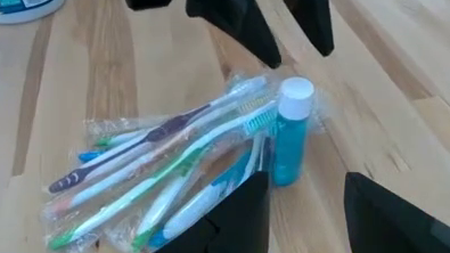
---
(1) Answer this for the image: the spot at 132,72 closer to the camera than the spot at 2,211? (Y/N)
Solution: N
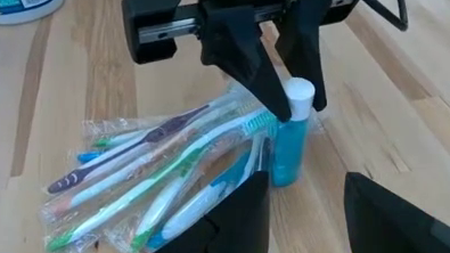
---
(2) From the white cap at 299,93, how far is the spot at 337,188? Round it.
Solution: ~10 cm
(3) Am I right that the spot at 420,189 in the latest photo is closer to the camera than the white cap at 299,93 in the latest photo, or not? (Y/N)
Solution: N
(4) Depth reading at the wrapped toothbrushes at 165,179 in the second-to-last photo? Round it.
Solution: ~27 cm
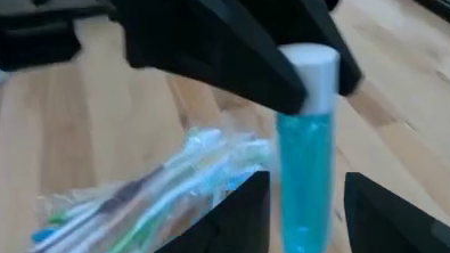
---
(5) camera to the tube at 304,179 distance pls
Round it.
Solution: ~14 cm
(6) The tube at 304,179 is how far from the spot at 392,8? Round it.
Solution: ~51 cm
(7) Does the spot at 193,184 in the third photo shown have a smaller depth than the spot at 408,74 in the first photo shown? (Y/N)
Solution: Y
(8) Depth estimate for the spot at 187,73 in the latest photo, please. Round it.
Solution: ~16 cm
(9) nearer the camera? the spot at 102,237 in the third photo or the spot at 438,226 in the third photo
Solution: the spot at 438,226 in the third photo
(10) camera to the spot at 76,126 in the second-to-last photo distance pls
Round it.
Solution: ~35 cm
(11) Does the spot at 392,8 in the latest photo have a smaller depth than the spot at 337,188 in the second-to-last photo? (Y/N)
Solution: N
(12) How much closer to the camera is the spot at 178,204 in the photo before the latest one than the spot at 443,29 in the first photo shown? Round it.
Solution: 18 cm
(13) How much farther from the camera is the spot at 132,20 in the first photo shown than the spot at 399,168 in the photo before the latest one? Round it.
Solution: 17 cm
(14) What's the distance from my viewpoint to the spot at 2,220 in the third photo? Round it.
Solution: ~33 cm
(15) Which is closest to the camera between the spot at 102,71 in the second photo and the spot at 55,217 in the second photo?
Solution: the spot at 55,217 in the second photo
